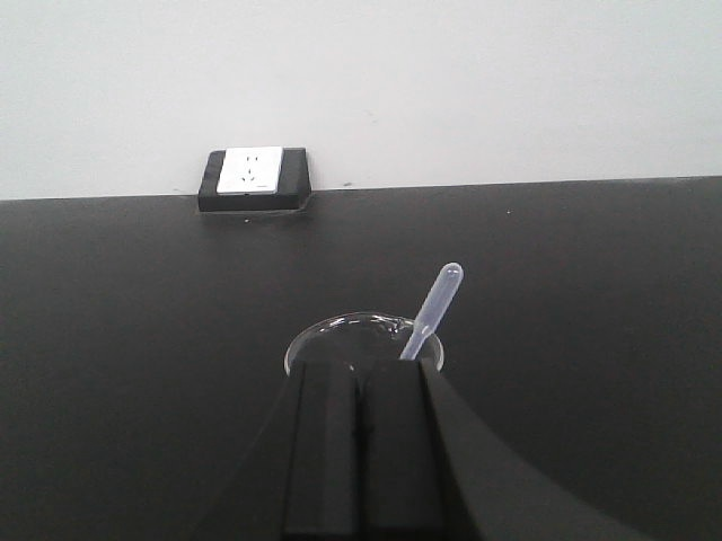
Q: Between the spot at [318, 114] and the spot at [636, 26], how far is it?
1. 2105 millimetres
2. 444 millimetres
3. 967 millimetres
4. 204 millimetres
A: 2
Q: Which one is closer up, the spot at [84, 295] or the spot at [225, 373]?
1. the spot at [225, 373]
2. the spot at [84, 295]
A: 1
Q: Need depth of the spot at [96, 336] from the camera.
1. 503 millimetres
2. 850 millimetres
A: 1
